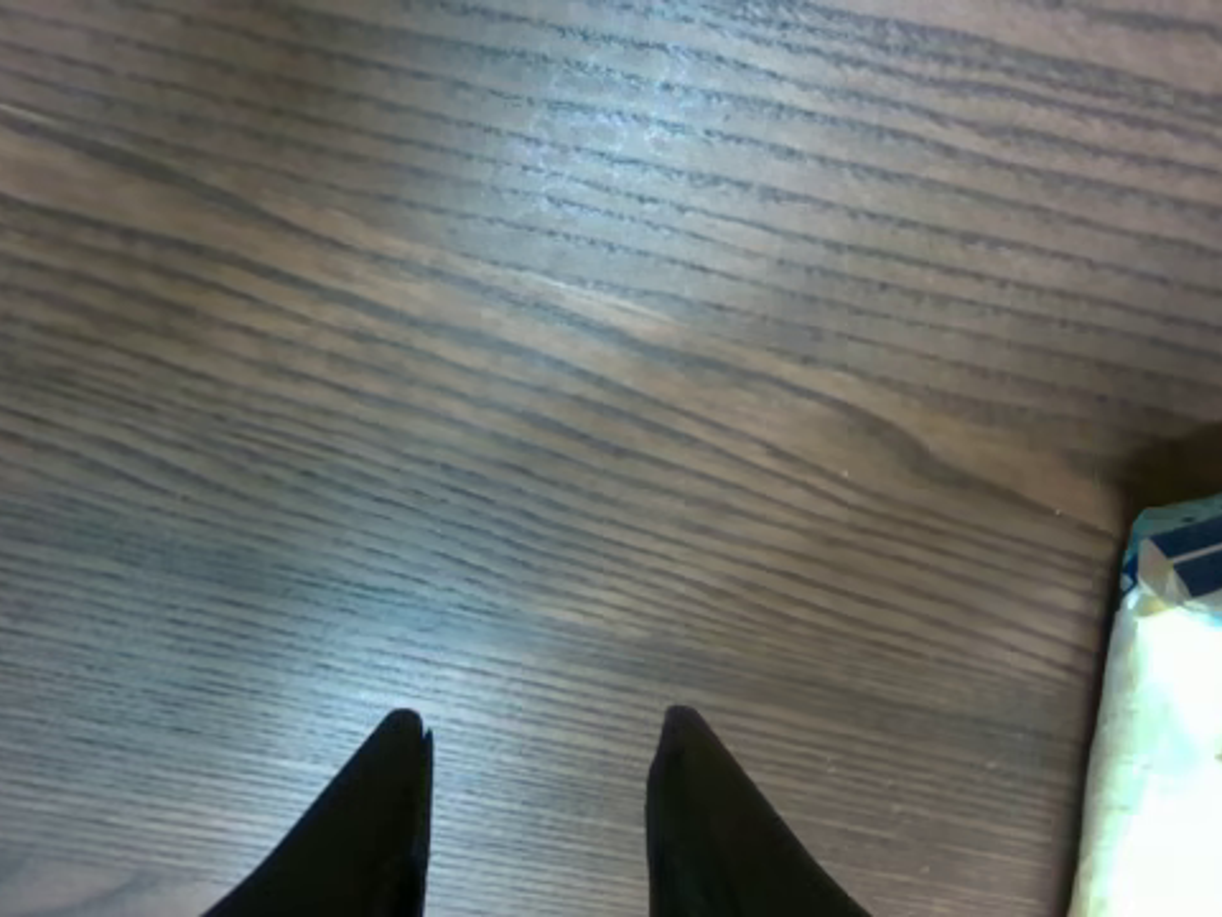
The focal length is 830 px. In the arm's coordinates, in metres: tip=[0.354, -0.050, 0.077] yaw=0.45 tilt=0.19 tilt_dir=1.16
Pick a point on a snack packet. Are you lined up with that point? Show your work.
Snack packet: pixel (1210, 816)
Where the gripper would land: (463, 487)
Offset right in the picture ≈ 0.191 m
Offset up in the picture ≈ -0.090 m
Picture right, in the arm's axes = (cos(yaw), sin(yaw)) = (cos(0.45), sin(0.45)) = (0.900, 0.435)
Picture up, in the arm's axes = (-sin(yaw), cos(yaw)) = (-0.435, 0.900)
Move = offset right * picture right + offset up * picture up = 0.191 * (0.900, 0.435) + (-0.090) * (-0.435, 0.900) = (0.211, 0.002) m
Target = tip + move = (0.354, -0.050) + (0.211, 0.002) = (0.565, -0.048) m
Distance to move = sqrt(0.211^2 + 0.002^2) = 0.211 m
Lined up (within 0.02 m)? 0.211 >= 0.02, so no
